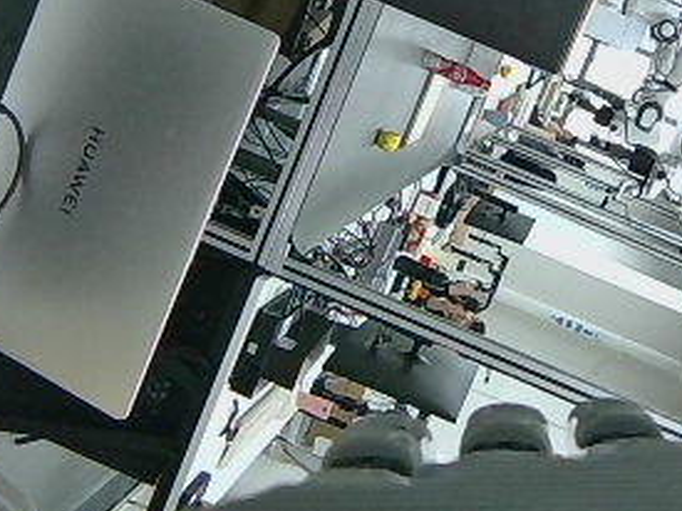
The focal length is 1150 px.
The camera is separated from the surface at (x=6, y=1) by 77.0 cm.
The camera is separated from the surface at (x=6, y=40) by 79.6 cm.
The camera is separated from the surface at (x=155, y=197) by 85.4 cm.
